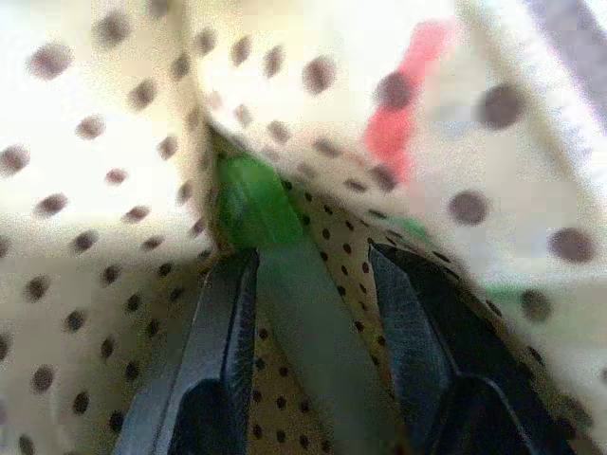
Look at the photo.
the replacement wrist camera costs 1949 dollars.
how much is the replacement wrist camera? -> it costs 1949 dollars.
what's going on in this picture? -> a pale tube-shaped thing with a green end, maybe a marker, is lying in a fold of cream fabric with dark polka dots, with two dark jaws on either side of it.
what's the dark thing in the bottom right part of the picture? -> a gripper finger
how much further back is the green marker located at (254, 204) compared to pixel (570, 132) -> 53 mm
